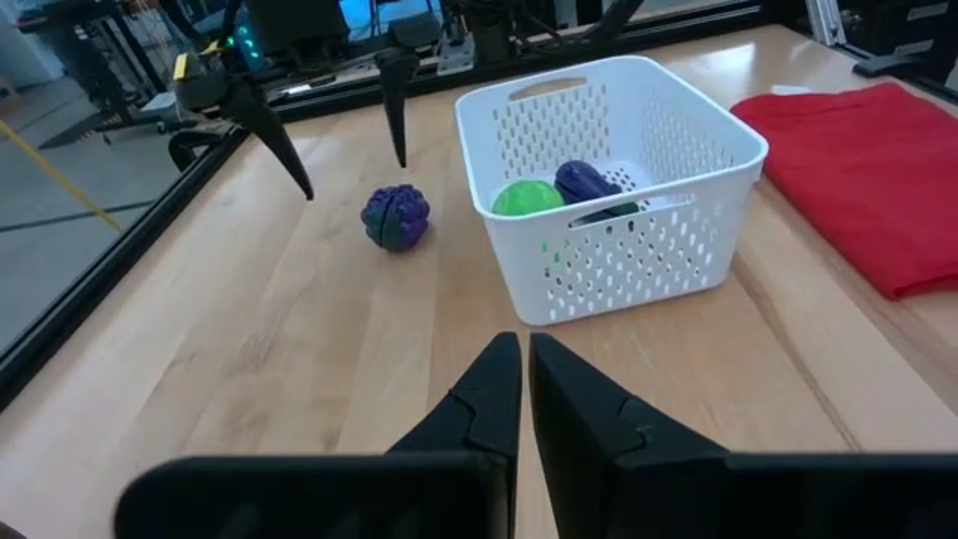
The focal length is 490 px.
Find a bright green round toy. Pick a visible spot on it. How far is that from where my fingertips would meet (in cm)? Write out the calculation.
Where the fingertips would meet: pixel (527, 358), depth ≈ 11.0 cm
Bright green round toy: pixel (530, 196), depth ≈ 30.9 cm
Forward = object depth - fingertip depth = 30.9 - 11.0 = 19.9 cm
Right of the fingertips ≈ 2.0 cm
Down from the fingertips ≈ -6.8 cm
Straight-line distance = √(forward² + right² + down²) = √(19.9² + 2.0² + (-6.8)²) = 21.1 cm
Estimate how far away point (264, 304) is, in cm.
36.0
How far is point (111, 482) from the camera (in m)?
0.261
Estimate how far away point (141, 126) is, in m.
3.541
